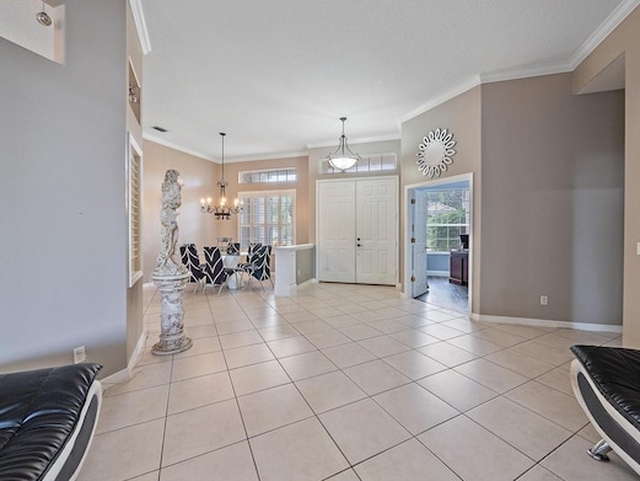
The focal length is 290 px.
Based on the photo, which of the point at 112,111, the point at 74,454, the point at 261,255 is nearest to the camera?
the point at 74,454

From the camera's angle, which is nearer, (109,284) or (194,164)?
(109,284)

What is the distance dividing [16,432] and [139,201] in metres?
2.17

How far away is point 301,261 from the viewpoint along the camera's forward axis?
239 inches

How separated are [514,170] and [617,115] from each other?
119 centimetres

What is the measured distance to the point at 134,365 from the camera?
8.82 ft

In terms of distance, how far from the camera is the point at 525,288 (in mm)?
3570

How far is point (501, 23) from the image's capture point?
8.64 feet

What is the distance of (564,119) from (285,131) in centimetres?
441

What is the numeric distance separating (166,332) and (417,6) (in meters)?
3.89

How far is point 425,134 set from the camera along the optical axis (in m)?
4.47

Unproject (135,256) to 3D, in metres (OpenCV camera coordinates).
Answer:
(-1.74, 0.15, 2.83)

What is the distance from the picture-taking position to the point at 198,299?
206 inches

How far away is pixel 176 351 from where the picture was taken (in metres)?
3.01

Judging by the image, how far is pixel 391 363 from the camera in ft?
8.80

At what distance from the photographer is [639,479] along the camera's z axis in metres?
1.41

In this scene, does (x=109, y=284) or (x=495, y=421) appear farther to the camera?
(x=109, y=284)

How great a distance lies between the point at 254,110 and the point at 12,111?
3.26m

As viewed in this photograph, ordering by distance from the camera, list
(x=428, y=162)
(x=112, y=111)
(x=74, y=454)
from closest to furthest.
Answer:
(x=74, y=454) < (x=112, y=111) < (x=428, y=162)

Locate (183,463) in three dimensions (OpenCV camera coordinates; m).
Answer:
(-0.72, 1.18, 1.61)

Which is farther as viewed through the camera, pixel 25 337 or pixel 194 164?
pixel 194 164

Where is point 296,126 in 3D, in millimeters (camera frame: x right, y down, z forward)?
(-425, -2174, 5438)

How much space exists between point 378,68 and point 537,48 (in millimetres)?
1721
